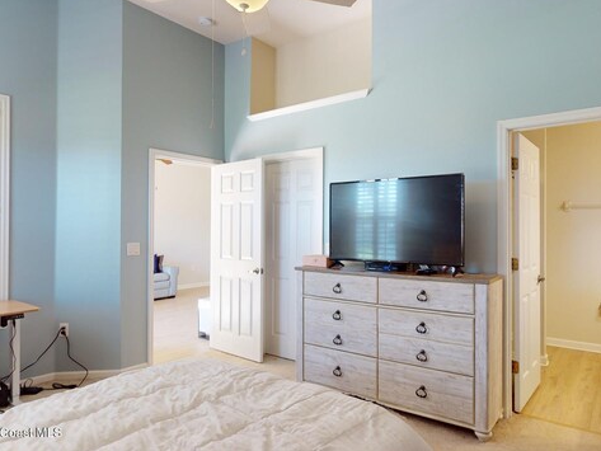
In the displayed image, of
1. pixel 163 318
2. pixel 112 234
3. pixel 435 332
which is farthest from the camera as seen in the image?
pixel 163 318

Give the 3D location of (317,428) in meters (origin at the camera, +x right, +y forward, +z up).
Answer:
(0.06, 1.36, -0.67)

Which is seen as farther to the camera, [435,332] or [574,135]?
[574,135]

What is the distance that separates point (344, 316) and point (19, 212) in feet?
9.35

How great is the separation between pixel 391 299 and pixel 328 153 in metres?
1.56

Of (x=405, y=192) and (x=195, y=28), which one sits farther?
(x=195, y=28)

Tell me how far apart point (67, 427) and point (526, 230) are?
301cm

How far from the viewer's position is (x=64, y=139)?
12.5 ft

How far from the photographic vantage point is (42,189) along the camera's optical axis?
147 inches

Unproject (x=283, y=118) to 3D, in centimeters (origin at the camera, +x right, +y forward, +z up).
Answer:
(-16, 412, 107)

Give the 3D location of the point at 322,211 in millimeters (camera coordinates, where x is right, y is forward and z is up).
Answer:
(208, 3826, 130)

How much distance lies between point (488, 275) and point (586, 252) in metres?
2.28

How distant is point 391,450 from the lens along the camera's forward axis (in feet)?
4.28

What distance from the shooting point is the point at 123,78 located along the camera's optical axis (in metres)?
3.78

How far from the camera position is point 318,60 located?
4.43 metres

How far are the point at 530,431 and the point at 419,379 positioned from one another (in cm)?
78

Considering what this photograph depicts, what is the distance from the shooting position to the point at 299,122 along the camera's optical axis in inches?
157

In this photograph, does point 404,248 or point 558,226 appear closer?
point 404,248

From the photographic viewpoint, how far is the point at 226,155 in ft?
15.3

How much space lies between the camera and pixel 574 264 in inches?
169

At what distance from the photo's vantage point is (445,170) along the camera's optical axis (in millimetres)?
3035

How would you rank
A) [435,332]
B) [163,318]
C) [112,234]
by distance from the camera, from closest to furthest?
[435,332]
[112,234]
[163,318]

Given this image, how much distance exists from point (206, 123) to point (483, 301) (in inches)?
132
